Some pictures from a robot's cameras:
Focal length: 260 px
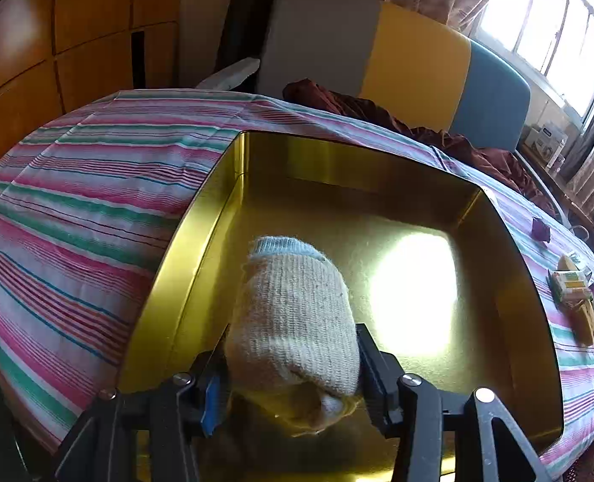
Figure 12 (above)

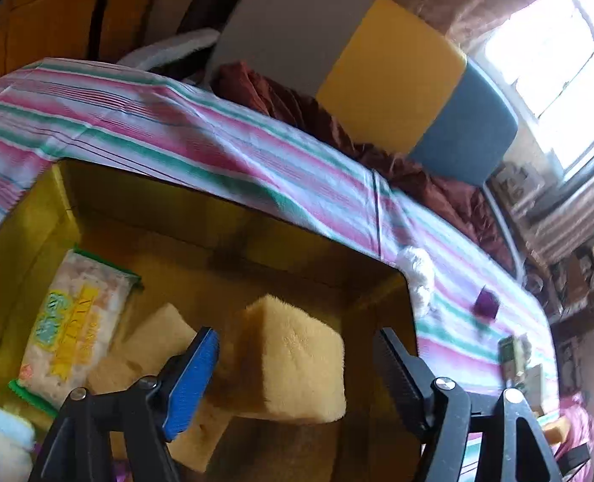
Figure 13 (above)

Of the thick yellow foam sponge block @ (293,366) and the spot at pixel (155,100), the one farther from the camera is the spot at pixel (155,100).
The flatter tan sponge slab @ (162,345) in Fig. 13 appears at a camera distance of 4 inches.
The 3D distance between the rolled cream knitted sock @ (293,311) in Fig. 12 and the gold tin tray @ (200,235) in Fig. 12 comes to 5 inches.
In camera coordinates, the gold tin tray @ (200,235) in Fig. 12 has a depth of 7 inches.
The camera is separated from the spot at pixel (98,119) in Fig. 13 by 8 inches.
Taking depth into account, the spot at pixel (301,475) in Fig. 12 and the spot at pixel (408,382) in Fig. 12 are 4 inches apart.
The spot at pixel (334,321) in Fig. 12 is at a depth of 4 inches.
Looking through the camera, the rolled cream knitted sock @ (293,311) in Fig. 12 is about 3 inches away.
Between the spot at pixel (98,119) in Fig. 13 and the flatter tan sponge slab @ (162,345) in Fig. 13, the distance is 11 inches.
